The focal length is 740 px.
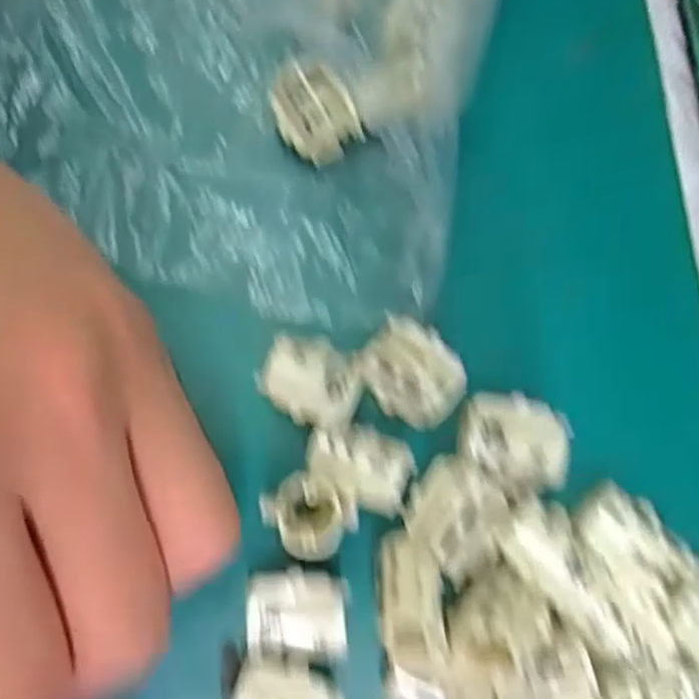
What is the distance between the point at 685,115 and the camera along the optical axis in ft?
0.652

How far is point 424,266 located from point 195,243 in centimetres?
5.9

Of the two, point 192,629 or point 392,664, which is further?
point 192,629

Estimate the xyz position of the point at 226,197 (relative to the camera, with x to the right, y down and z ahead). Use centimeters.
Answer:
(-3.2, -4.0, 18.7)

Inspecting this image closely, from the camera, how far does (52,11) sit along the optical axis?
0.187 metres

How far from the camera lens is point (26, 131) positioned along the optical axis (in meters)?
0.189

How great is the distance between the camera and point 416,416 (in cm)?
17.6

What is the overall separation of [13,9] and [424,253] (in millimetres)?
129

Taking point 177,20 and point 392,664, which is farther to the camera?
point 177,20

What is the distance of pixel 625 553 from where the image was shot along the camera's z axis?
0.169 metres

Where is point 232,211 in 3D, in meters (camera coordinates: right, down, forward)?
(-0.031, -0.036, 0.187)

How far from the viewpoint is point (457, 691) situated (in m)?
0.161

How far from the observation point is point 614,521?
16.9 cm

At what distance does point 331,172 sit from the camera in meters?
0.189

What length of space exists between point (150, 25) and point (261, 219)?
62 mm

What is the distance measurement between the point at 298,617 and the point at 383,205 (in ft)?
0.321

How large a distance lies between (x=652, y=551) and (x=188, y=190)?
5.42 inches

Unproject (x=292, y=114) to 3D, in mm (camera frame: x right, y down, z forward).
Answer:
(-15, -59, 183)

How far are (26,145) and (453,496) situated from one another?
14.1cm

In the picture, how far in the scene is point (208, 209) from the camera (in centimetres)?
18.7
